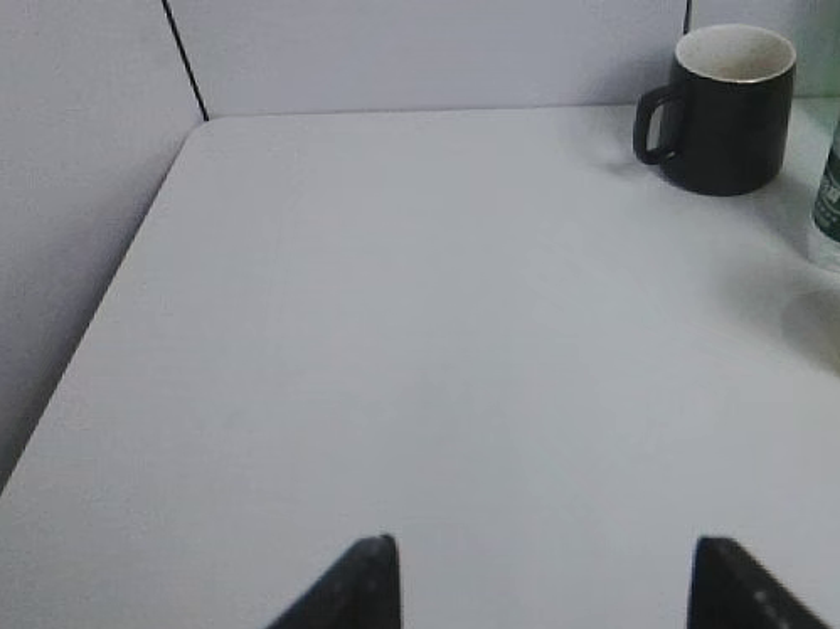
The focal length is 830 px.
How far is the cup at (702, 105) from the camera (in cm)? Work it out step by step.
Actual size ≈ 10.3 cm
Endpoints: (641, 97), (788, 118)
Size in the image = sqrt((788 - 641)^2 + (118 - 97)^2) = 148 px
Depth = focal length * actual size / size in the image = 830 * 10.3 / 148 = 57.8 cm
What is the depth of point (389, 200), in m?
0.599
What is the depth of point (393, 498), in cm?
41.9
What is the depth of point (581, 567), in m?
0.388
